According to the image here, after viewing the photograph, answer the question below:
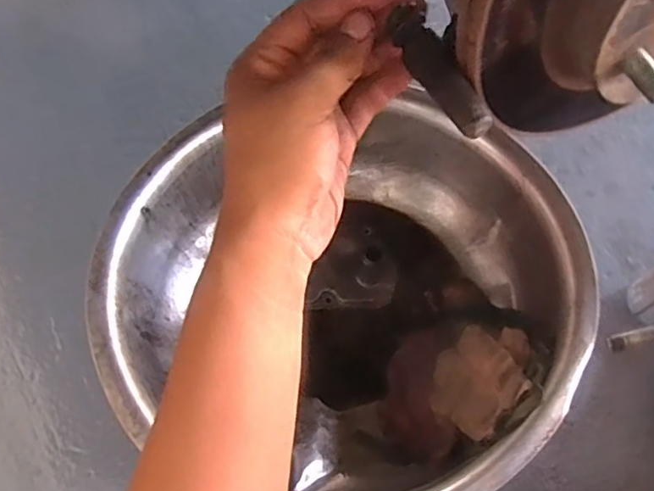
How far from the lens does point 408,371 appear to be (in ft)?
2.266

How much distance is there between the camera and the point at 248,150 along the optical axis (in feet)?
0.888

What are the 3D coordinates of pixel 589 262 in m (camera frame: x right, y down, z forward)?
(0.275, 0.019, 0.596)

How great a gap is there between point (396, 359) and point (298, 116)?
1.632 ft

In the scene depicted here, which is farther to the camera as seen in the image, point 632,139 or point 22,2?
point 22,2

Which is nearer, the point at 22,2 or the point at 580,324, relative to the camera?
the point at 580,324

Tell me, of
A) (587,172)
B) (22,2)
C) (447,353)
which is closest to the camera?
(447,353)

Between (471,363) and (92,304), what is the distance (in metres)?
0.397

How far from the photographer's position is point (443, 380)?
61.2cm

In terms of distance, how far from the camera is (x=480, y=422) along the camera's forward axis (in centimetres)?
56.4

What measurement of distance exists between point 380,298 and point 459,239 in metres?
0.125

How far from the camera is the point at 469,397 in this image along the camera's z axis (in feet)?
1.923

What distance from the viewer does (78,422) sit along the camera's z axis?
69.4 cm

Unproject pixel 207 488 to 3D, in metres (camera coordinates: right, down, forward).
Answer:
(-0.053, 0.108, 0.248)

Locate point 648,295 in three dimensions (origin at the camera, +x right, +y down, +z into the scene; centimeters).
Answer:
(39.8, 6.3, 69.8)

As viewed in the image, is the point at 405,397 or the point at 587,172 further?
the point at 587,172

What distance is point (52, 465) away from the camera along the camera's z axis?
0.667 metres

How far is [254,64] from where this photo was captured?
29.2cm

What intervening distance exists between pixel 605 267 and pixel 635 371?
0.152m

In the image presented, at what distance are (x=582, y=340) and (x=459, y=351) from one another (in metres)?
0.129

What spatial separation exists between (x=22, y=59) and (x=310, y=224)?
0.954 m

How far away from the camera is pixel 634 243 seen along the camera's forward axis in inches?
30.40

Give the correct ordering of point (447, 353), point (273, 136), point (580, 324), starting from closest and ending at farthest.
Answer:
1. point (273, 136)
2. point (580, 324)
3. point (447, 353)
